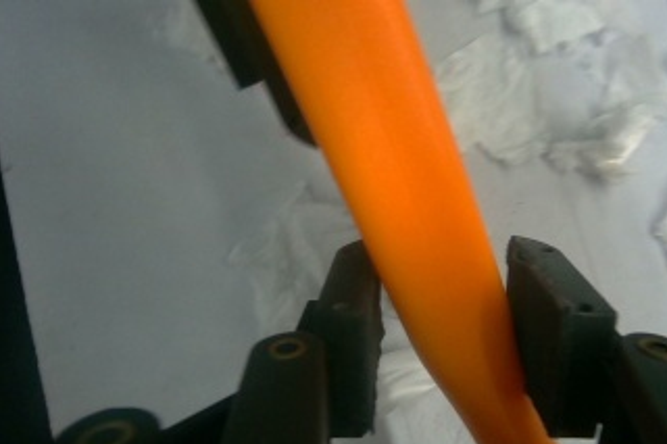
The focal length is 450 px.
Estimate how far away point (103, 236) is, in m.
0.15
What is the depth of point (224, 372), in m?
0.15
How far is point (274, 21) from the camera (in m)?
0.07
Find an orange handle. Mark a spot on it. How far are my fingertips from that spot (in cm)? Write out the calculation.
Where the fingertips would meet: at (439, 276), depth: about 11.2 cm
Orange handle: at (344, 44), depth: about 6.8 cm
Ahead = object depth - fingertip depth = 6.8 - 11.2 = -4.4 cm
Right of the fingertips: about -1.8 cm
Down from the fingertips: about -3.8 cm
Straight-line distance = sqrt(ahead^2 + right^2 + down^2) = sqrt((-4.4)^2 + (-1.8)^2 + (-3.8)^2) = 6.1 cm
